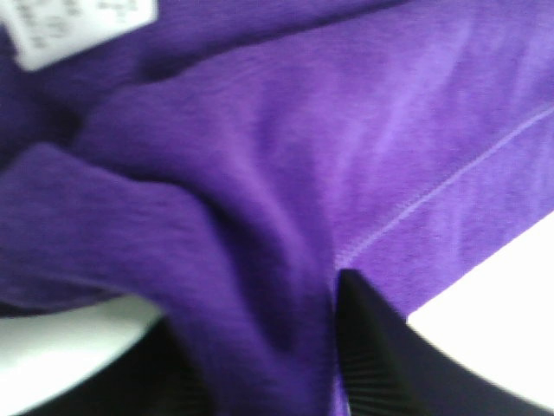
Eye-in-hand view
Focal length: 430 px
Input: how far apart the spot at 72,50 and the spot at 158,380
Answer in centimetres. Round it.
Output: 7 cm
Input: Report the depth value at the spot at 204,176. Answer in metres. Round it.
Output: 0.10 m
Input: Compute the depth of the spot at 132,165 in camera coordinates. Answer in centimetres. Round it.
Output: 9 cm
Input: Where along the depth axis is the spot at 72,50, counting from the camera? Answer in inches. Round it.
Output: 3 in
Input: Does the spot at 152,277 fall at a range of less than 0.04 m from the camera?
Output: Nope
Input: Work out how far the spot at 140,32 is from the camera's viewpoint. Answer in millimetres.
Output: 94 mm
